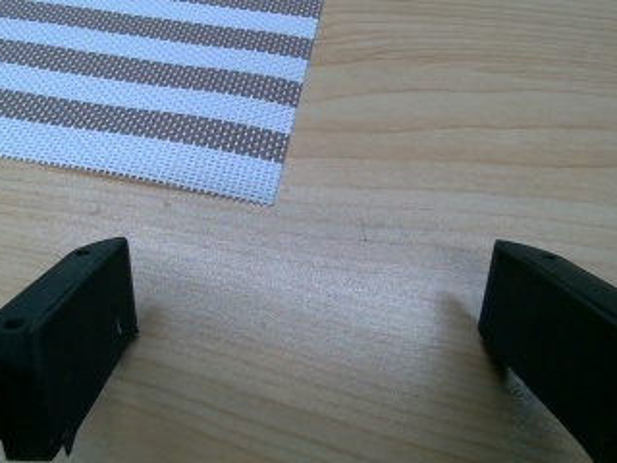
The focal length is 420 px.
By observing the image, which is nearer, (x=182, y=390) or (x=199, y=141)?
(x=182, y=390)

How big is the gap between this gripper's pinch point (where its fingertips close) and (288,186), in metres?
0.02

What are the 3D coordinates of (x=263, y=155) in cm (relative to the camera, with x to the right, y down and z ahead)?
(-1.4, -2.3, 12.4)

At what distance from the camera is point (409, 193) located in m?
0.12

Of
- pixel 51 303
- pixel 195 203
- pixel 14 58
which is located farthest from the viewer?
pixel 14 58

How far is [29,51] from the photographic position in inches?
5.44

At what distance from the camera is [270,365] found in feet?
0.32

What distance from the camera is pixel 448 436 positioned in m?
0.09

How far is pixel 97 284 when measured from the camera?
0.07 meters

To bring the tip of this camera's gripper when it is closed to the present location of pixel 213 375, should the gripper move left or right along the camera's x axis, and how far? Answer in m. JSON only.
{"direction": "left", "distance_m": 0.020}

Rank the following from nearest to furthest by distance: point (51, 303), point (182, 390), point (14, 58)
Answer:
point (51, 303) → point (182, 390) → point (14, 58)

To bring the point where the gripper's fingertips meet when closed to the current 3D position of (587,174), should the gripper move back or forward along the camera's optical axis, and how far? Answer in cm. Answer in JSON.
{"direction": "forward", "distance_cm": 1.8}

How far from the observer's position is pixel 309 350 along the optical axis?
0.10 metres

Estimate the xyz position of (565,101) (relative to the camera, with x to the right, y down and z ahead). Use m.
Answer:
(0.084, -0.043, 0.145)

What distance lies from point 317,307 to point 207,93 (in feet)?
0.26

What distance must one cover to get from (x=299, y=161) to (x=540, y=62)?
0.10m

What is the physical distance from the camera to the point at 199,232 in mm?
111

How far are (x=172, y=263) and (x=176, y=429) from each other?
0.129 ft

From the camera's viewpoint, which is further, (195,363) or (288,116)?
(288,116)

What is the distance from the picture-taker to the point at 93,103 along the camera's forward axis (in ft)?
0.42

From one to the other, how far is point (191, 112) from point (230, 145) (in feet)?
0.06

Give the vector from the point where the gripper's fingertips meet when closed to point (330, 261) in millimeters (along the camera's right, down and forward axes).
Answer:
(7, 1, -3)

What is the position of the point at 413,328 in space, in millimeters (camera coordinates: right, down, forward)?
(25, 23, 103)

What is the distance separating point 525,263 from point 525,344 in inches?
0.58

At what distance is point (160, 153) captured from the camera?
0.12m

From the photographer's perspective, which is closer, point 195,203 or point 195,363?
point 195,363
